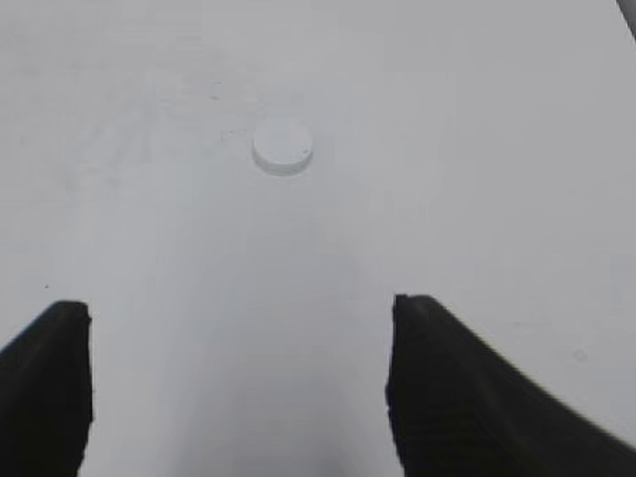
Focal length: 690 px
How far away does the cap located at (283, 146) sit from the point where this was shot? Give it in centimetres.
44.9
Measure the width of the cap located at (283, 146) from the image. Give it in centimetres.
3.9
